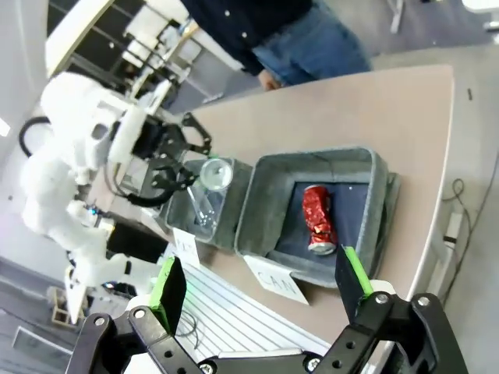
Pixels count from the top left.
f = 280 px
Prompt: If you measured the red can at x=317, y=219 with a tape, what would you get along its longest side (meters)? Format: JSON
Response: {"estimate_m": 0.132}

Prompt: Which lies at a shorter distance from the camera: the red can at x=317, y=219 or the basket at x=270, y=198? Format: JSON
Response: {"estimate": "red can"}

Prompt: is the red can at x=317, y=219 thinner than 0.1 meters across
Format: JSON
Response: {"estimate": true}

